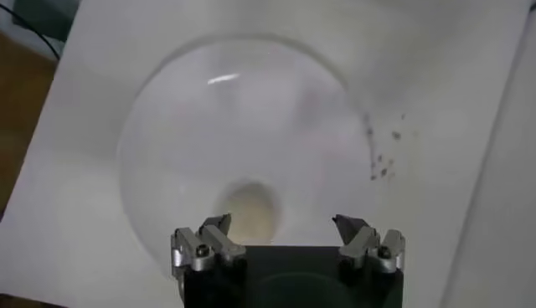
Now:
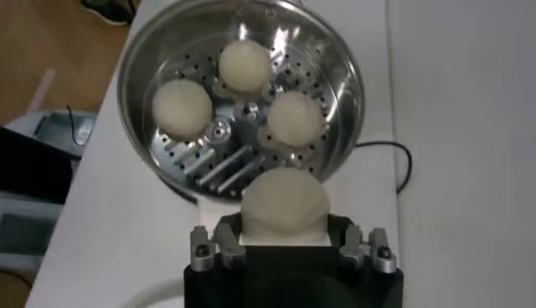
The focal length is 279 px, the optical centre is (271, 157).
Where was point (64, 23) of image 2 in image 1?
out of view
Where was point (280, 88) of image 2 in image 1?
out of view
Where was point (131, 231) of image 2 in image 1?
out of view
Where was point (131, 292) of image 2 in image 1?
[202, 30]
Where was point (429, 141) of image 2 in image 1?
out of view
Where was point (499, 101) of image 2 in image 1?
out of view
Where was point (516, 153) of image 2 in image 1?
out of view
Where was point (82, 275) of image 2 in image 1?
out of view
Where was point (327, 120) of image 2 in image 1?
out of view
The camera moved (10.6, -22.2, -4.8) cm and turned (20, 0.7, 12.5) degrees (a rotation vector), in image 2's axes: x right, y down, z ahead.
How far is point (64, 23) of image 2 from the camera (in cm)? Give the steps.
Same point in image 1: out of view, so can't triangulate
Depth by eye ≈ 147.3 cm
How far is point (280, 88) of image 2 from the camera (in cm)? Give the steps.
Same point in image 1: out of view, so can't triangulate
Depth by eye ≈ 41.7 cm
